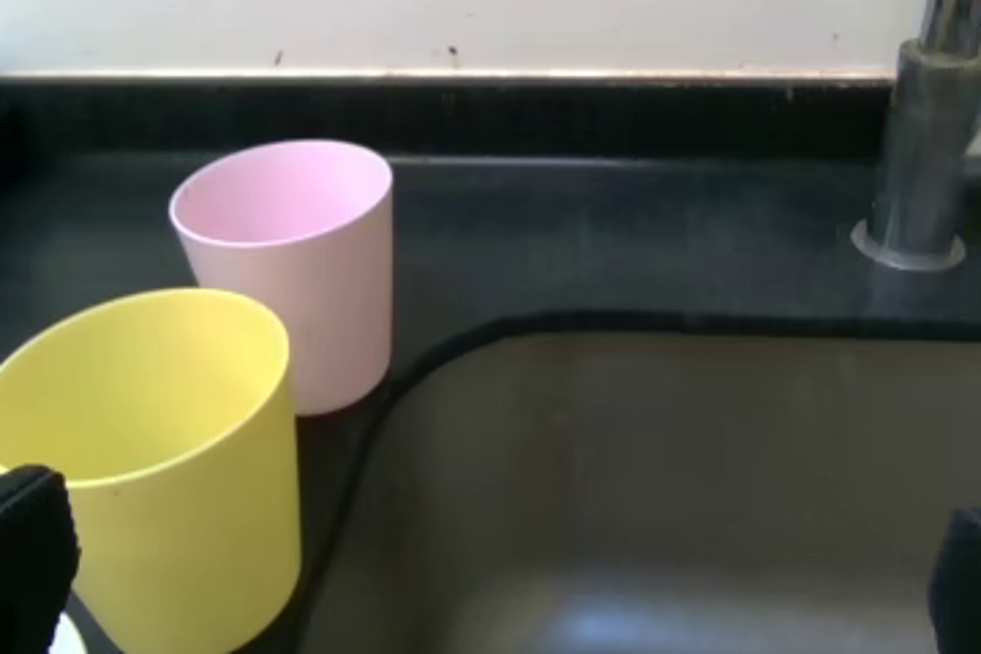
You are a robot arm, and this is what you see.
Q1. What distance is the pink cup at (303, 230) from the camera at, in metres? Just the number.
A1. 0.343

